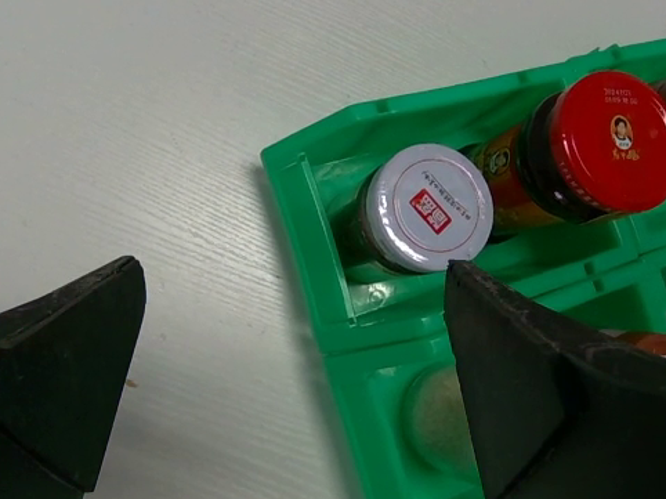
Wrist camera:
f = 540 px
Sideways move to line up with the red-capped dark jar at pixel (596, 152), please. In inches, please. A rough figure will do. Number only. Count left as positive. -5
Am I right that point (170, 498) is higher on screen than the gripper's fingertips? no
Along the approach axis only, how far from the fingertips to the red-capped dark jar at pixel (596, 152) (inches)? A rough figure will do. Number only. 3
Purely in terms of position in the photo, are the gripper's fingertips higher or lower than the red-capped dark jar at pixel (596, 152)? lower
